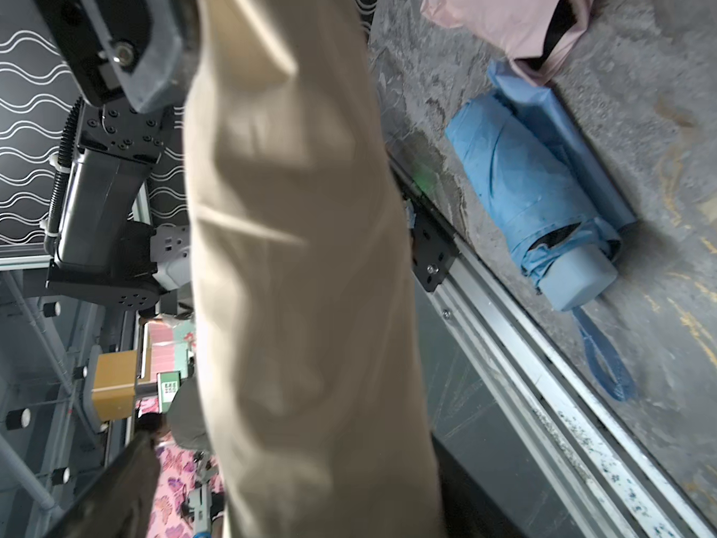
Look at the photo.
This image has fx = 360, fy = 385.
The spot at pixel 158,195 is at a depth of 64.2 centimetres.
In camera coordinates, the spot at pixel 35,49 has a depth of 42.1 centimetres.
Given the spot at pixel 647,155 and the spot at pixel 445,190, the farther one from the lens is the spot at pixel 445,190.
Measured from the camera, the spot at pixel 422,299 is 50.4 centimetres away.
